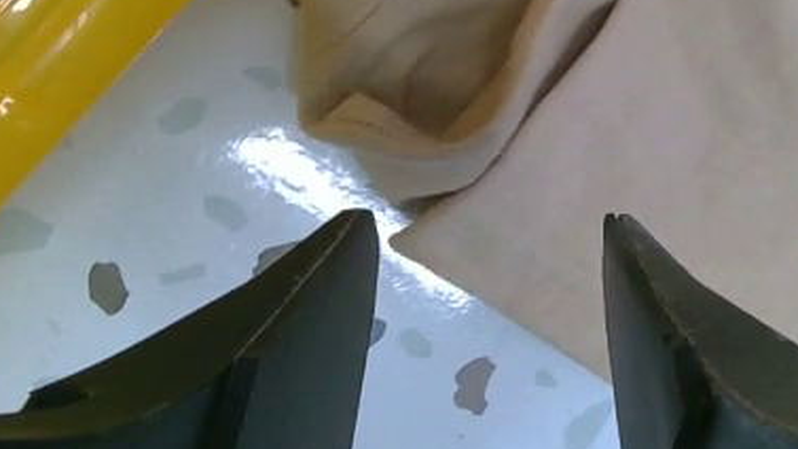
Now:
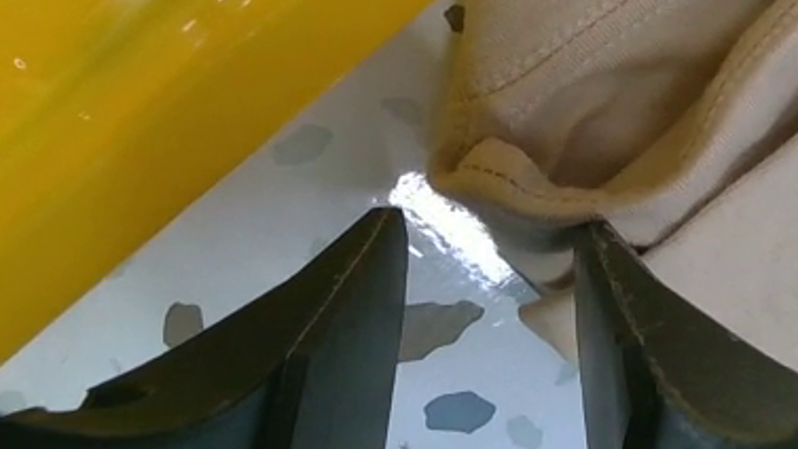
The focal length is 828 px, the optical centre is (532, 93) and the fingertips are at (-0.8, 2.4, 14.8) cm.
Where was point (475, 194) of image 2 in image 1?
[346, 140]
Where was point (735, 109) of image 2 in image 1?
[536, 46]
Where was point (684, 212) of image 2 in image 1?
[510, 134]
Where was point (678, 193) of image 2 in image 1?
[506, 120]
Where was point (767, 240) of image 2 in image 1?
[575, 146]
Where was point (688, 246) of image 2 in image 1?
[517, 162]
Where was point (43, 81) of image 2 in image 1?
out of view
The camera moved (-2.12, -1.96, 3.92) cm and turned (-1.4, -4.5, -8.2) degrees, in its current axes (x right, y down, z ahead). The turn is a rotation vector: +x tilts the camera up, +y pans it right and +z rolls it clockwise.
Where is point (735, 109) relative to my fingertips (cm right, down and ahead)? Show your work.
In image 1: (536, 46)
Lens distortion: small
With the camera's turn undone = (536, 46) rotated by (1.4, 4.5, 8.2) degrees = (609, 31)
Disparity in x = 609 - 735 = -126 px
Pixels from centre = 609 - 532 = 77 px
Depth = (focal length · move right - pixels from centre · move ahead) / disparity = (828 · (-2.12) - 77 · 3.92) / (-126) = (-1755.36 - 301.84) / (-126) = -2057.2 / (-126) = 16.3 cm
Right of the camera = (x - centre x) · depth / focal length = (735 - 532) · 16.3 / 828 = 4.0 cm
Down from the camera = (y - centre y) · depth / focal length = (109 - 93) · 16.3 / 828 = 0.3 cm
From the fingertips = (right, down, depth) - fingertips = (4.0, 0.3, 16.3) - (-0.8, 2.4, 14.8) = (4.8, -2.1, 1.5) cm
If I closed now, would that point be between the fingertips? no
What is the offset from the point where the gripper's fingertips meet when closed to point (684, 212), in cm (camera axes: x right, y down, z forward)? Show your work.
In image 1: (510, 134)
Lens distortion: small
With the camera's turn undone = (510, 134) rotated by (1.4, 4.5, 8.2) degrees = (571, 115)
Disparity in x = 571 - 684 = -113 px
Pixels from centre = 571 - 532 = 39 px
Depth = (focal length · move right - pixels from centre · move ahead) / disparity = (828 · (-2.12) - 39 · 3.92) / (-113) = (-1755.36 - 152.88) / (-113) = -1908.24 / (-113) = 16.9 cm
Right of the camera = (x - centre x) · depth / focal length = (684 - 532) · 16.9 / 828 = 3.1 cm
Down from the camera = (y - centre y) · depth / focal length = (212 - 93) · 16.9 / 828 = 2.4 cm
From the fingertips = (right, down, depth) - fingertips = (3.1, 2.4, 16.9) - (-0.8, 2.4, 14.8) = (3.9, 0.0, 2.1) cm
If I closed now, would that point be between the fingertips? maybe
